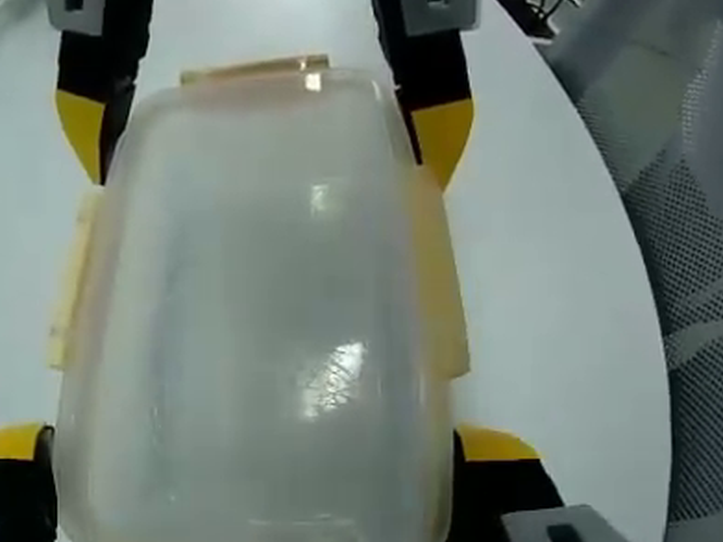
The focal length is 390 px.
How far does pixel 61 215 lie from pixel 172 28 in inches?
7.93

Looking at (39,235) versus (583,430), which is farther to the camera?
(39,235)

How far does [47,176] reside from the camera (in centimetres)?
20.0

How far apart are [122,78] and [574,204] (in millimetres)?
228

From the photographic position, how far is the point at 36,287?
16.8 centimetres

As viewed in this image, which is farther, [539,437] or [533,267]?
[533,267]

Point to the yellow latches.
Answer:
(437,291)

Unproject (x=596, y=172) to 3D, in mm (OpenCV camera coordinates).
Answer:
(155, -58, 215)

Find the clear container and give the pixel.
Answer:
[252, 356]

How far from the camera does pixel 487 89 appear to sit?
0.784ft

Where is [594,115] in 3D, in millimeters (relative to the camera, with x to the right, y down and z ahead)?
(194, -115, 255)

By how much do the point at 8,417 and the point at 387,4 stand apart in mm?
254

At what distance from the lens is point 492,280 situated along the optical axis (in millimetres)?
182

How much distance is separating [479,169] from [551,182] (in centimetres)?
4.7

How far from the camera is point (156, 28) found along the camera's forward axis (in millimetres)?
271

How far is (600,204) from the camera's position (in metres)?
0.204

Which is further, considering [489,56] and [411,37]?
[489,56]

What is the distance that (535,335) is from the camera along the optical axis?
172 millimetres

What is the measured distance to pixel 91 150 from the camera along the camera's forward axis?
10.9 cm
